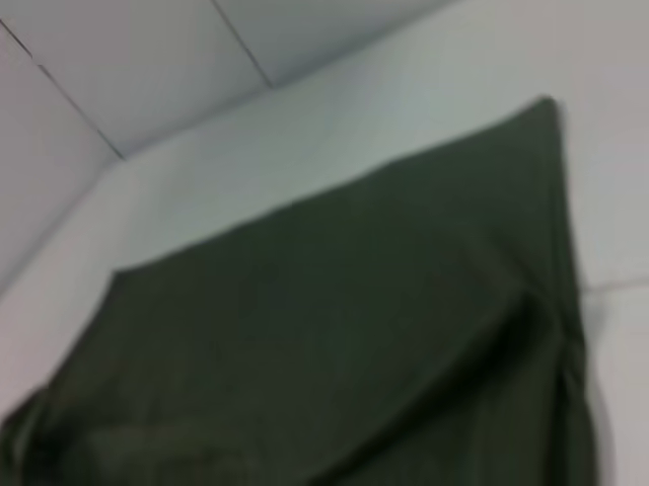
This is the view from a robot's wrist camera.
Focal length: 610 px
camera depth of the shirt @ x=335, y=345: 436 millimetres.
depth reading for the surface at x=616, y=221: 383 millimetres.
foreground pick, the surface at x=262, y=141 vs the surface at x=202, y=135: The surface at x=262, y=141.
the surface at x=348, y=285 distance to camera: 483 millimetres.
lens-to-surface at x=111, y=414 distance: 531 millimetres.
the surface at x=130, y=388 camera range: 547 millimetres.
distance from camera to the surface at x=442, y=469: 314 millimetres.
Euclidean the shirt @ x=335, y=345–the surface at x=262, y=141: 484 millimetres.
